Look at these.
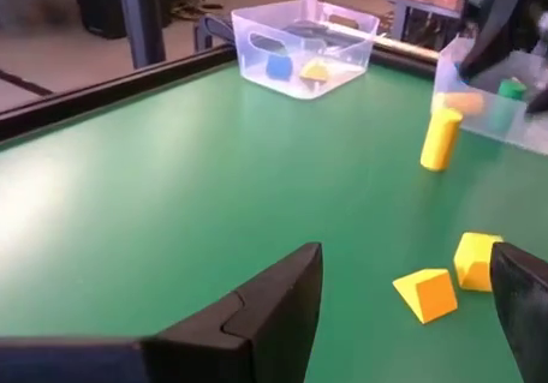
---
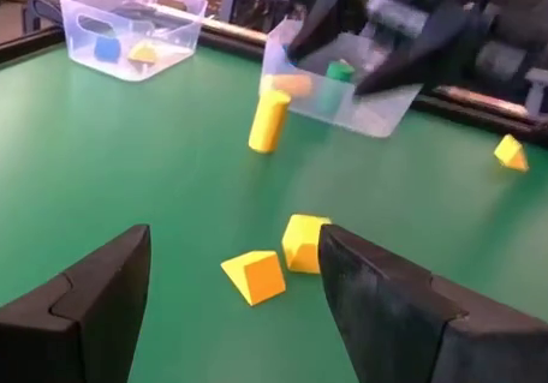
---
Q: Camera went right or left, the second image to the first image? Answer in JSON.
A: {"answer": "left"}
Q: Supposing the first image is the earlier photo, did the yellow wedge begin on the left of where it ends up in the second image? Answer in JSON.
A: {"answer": "no"}
